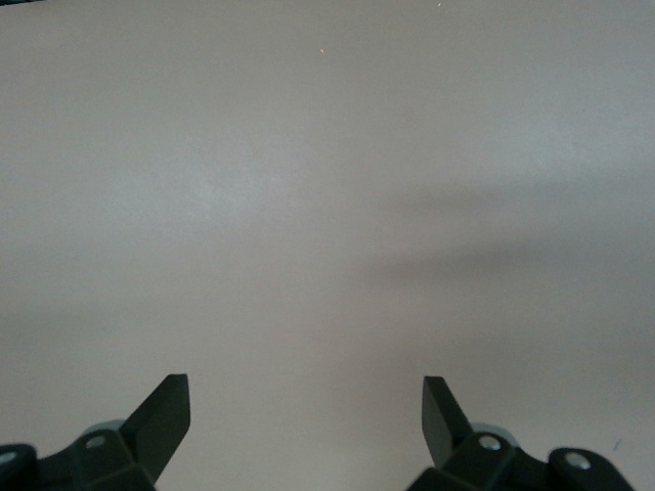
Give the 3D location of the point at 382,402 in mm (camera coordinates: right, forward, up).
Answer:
(74, 566, -217)

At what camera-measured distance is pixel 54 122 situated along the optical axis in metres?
0.53

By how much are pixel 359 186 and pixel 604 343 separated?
1.294 ft

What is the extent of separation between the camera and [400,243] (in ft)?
1.74

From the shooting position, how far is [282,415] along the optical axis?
1.897 feet

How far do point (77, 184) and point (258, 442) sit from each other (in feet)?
1.47

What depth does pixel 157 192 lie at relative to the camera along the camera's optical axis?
1.766 ft

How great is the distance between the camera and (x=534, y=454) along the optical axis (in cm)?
63.9

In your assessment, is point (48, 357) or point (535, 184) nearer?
point (535, 184)

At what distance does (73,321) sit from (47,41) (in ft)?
1.25

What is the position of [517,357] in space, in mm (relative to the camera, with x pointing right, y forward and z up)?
(258, 545, -147)

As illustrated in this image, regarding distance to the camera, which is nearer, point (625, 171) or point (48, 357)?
point (625, 171)

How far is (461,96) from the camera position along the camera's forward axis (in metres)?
0.50

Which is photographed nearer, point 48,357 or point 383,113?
point 383,113

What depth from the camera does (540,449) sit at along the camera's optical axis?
63.5cm

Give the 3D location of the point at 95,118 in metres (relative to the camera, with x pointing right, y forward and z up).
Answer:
(-0.315, 0.530, 0.179)

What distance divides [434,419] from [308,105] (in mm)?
460

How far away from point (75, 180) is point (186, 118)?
0.593 feet

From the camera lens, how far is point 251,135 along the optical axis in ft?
1.71

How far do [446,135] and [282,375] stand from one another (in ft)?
1.30

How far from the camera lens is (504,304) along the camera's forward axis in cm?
53.5
